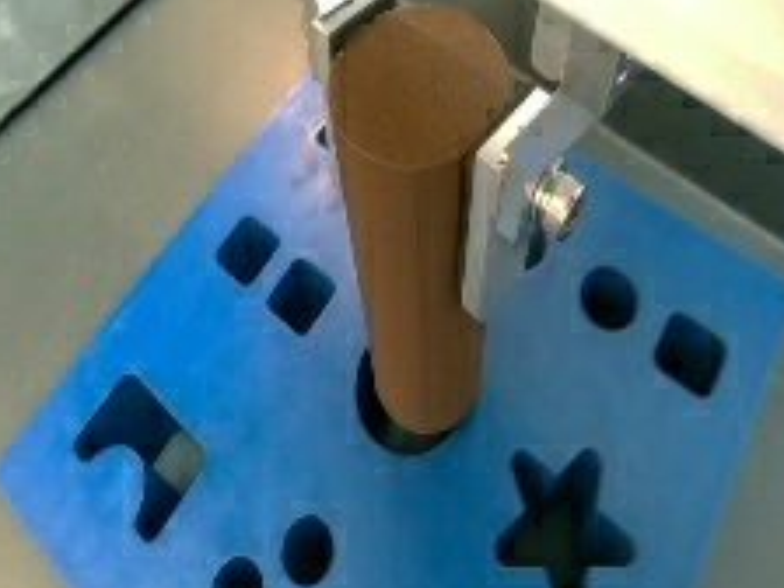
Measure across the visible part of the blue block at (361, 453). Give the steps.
Actual span ≈ 24.1 cm
Edge pixels: (86, 352), (694, 577)
Apparent span = sqrt((694 - 86)^2 + (577 - 352)^2) = 648 px
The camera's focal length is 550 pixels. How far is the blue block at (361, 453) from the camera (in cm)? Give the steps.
Depth = focal length * actual span / apparent span = 550 * 24.1 / 648 = 20.5 cm
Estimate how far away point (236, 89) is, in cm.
35.5
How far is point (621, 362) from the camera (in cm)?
20.7
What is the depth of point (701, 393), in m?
0.218
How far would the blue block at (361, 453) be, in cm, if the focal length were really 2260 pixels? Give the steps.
Depth = focal length * actual span / apparent span = 2260 * 24.1 / 648 = 84.1 cm
